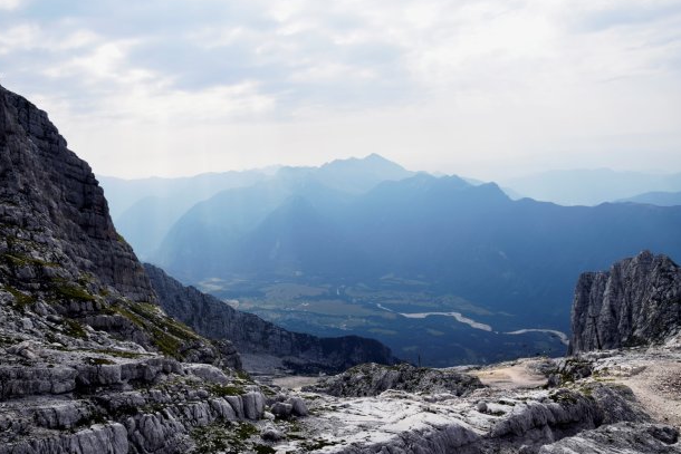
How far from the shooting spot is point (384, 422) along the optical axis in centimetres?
5931

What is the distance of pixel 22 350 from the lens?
48.7 meters

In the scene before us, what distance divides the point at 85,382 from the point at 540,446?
45.6 m

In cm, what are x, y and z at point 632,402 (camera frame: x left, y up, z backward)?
(-4027, -2416, -7991)

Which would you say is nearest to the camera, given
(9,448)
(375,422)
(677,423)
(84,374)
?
(9,448)

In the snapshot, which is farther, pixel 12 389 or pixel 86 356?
pixel 86 356

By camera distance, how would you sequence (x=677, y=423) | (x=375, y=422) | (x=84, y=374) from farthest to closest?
1. (x=677, y=423)
2. (x=375, y=422)
3. (x=84, y=374)

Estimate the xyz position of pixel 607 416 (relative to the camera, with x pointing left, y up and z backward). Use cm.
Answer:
(-3336, -2366, -7228)

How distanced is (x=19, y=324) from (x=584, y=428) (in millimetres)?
65654

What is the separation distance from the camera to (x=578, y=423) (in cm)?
7053

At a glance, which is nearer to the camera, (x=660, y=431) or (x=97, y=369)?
(x=97, y=369)

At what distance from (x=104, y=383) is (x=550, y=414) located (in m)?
49.5

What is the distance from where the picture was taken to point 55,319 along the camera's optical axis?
69.9 metres

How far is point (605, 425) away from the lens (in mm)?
65340

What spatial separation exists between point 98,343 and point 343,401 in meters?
30.4

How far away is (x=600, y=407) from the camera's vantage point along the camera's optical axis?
73216 millimetres

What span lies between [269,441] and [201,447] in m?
6.24

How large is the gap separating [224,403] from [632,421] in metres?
51.7

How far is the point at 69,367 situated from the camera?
4742cm

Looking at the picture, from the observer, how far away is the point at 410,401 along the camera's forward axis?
238ft

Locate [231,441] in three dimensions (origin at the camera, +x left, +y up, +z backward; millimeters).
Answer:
(9189, -18081, -48897)

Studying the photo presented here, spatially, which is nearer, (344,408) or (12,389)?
(12,389)

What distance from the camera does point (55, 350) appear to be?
51920 mm
